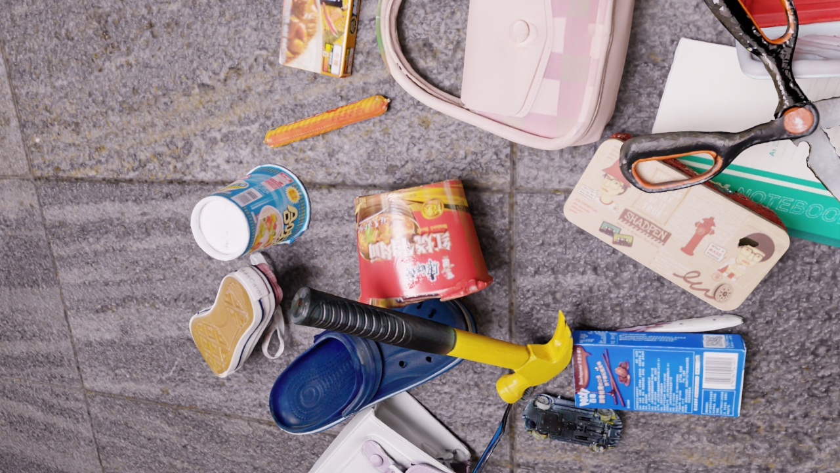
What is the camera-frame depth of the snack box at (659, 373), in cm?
60.3
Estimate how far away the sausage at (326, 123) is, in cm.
65.4
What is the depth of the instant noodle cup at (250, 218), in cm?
66.8
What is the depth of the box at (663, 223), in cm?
53.5
